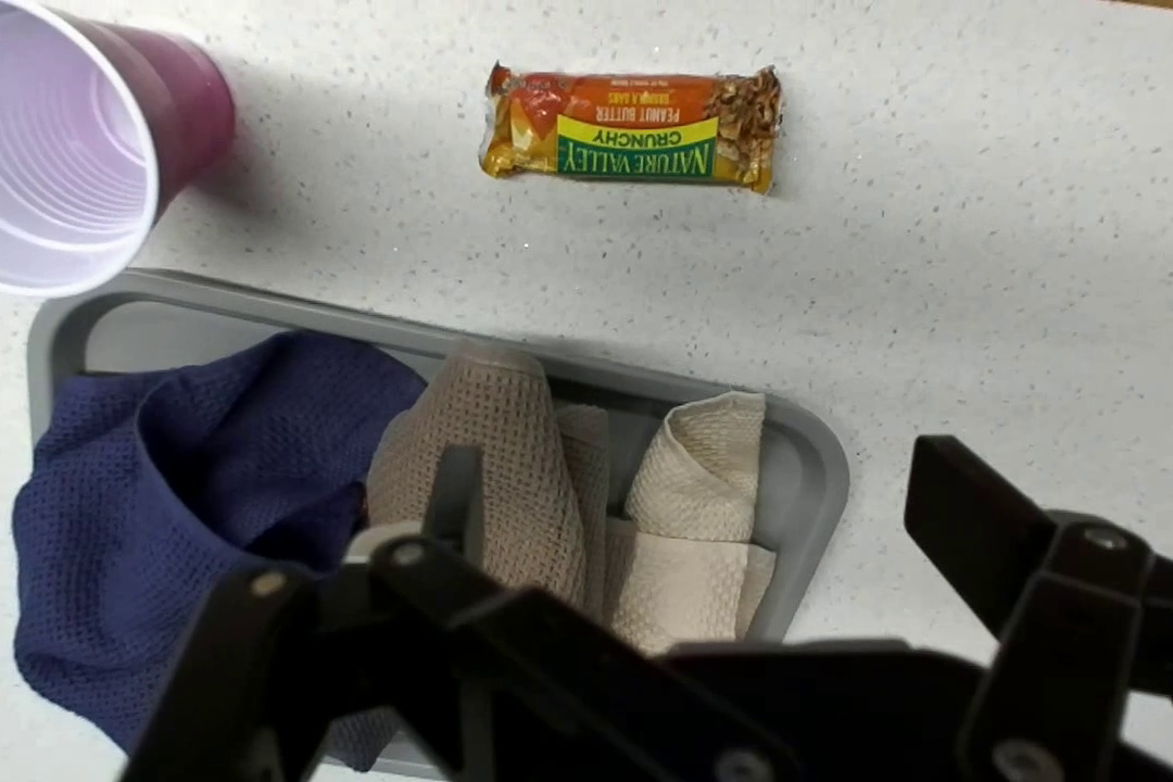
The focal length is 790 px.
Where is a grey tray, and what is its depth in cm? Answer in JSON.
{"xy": [165, 318], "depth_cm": 38.5}
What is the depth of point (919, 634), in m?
0.481
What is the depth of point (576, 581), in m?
0.337
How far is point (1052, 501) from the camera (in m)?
0.438
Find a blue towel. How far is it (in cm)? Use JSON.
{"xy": [204, 459], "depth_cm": 38.9}
